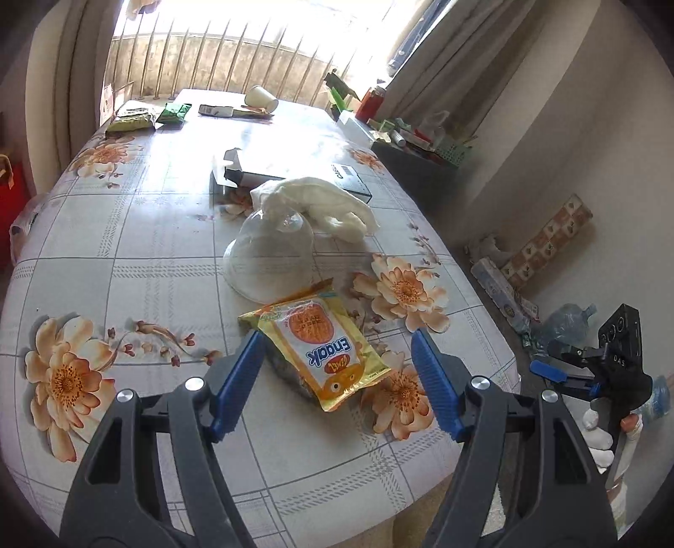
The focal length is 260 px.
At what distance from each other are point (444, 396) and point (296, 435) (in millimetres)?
123

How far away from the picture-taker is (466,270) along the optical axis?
1.388m

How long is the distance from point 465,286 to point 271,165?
1.056ft

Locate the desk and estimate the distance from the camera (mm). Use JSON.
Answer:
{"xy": [139, 253], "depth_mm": 182}

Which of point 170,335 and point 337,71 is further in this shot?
point 337,71

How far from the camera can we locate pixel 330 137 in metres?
0.553

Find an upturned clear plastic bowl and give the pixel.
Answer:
[268,257]

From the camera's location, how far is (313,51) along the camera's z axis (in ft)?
4.966

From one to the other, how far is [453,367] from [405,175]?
1123 mm

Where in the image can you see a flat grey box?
(309, 167)

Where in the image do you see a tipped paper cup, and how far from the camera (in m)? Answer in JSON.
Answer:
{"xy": [261, 98], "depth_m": 0.597}

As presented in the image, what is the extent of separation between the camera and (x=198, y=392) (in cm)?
6.6

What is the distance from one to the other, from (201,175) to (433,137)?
3.915 feet

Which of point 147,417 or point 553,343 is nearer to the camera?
point 147,417

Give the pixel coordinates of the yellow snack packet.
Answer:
[324, 341]

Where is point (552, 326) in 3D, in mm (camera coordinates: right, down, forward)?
(1209, 333, 1064)

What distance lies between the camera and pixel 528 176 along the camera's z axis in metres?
1.149

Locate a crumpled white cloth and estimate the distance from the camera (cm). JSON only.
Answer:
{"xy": [319, 202], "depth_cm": 24.6}

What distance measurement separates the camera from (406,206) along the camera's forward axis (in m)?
0.444

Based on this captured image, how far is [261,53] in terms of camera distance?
1426 mm

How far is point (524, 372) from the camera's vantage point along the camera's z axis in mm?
1032

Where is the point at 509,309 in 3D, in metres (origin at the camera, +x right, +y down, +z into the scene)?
(0.979, 0.241, 1.239)

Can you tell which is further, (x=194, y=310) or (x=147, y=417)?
(x=194, y=310)
